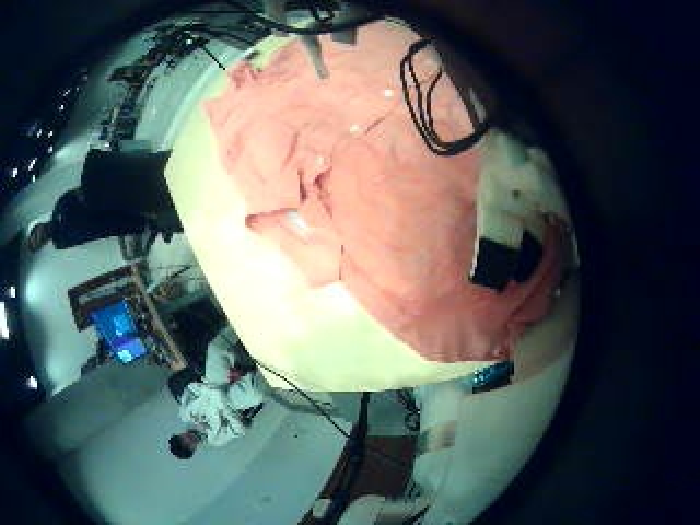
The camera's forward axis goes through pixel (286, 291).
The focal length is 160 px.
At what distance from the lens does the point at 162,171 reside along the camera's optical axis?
583 mm

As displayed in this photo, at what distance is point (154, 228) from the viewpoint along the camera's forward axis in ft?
2.281

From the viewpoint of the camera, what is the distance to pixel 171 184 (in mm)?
372

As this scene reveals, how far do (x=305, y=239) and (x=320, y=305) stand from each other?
0.347 feet

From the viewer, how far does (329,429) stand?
1317 mm

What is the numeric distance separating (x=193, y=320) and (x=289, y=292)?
2.002m

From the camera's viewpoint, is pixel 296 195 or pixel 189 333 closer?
pixel 296 195

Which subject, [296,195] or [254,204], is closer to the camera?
[296,195]

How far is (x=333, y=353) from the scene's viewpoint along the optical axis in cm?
27.8

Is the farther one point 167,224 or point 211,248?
point 167,224

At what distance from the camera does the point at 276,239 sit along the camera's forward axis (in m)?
0.228

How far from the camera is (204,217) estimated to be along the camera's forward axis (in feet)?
1.101

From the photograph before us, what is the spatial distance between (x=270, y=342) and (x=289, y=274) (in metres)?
0.179

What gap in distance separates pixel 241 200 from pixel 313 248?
0.167 meters

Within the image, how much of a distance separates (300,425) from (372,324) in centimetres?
198.3

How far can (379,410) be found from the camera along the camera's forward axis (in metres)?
0.467

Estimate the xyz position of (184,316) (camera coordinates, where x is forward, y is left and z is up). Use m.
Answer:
(1.853, 1.277, -0.316)

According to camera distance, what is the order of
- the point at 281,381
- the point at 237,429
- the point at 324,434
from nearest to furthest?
1. the point at 281,381
2. the point at 237,429
3. the point at 324,434

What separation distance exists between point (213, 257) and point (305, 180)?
0.279m

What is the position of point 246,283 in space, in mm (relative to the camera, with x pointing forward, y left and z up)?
(334, 83, 16)

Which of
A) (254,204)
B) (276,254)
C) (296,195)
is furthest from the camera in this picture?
(276,254)

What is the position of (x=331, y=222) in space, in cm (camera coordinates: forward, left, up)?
(18.2, -5.4, 8.2)

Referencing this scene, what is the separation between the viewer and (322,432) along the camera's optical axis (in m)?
1.319
